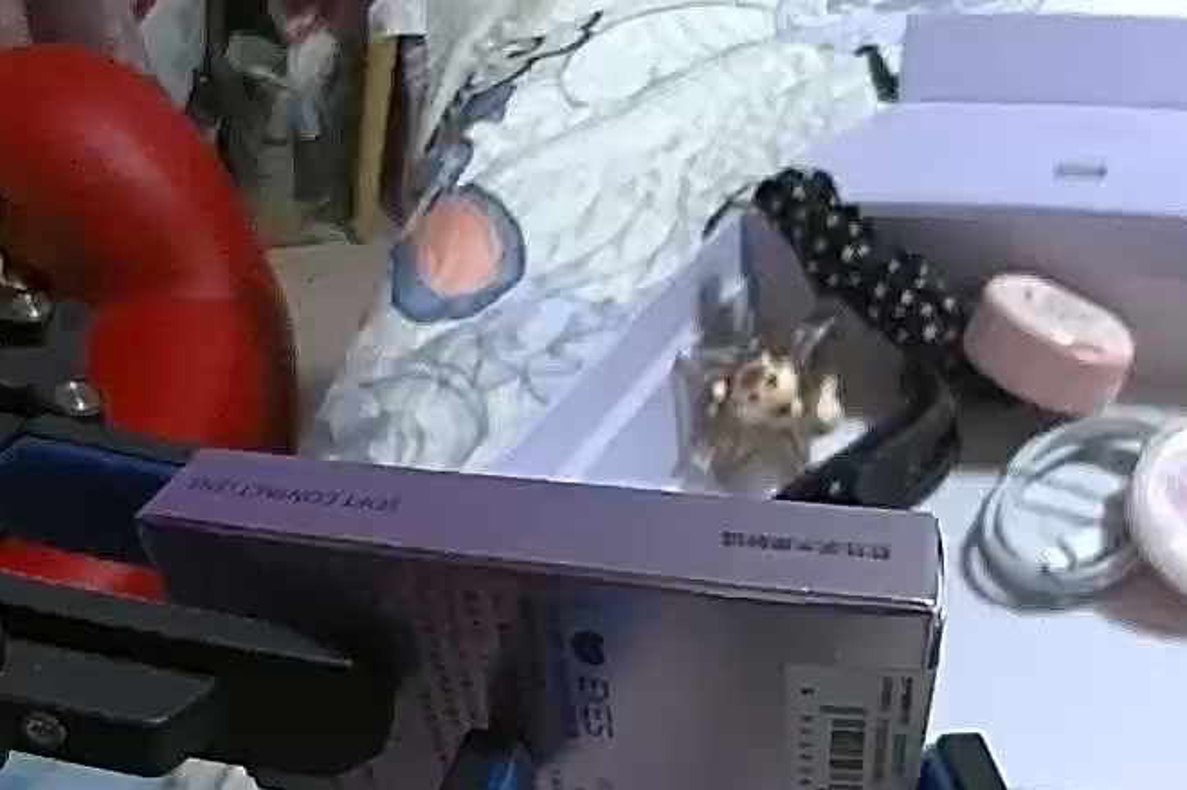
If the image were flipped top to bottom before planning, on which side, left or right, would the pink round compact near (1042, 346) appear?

right

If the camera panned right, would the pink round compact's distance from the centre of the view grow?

no

